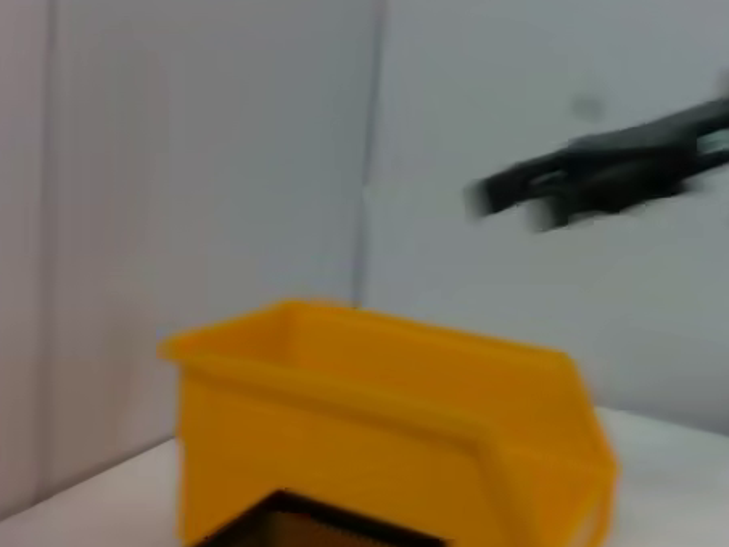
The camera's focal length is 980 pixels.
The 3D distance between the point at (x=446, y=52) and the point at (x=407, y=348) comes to 37.9 cm.
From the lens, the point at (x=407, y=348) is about 59.1 cm away.
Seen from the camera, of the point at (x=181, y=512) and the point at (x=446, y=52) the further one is the point at (x=446, y=52).
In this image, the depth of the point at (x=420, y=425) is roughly 45.7 cm.
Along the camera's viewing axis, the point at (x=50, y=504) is 59.3 cm out.
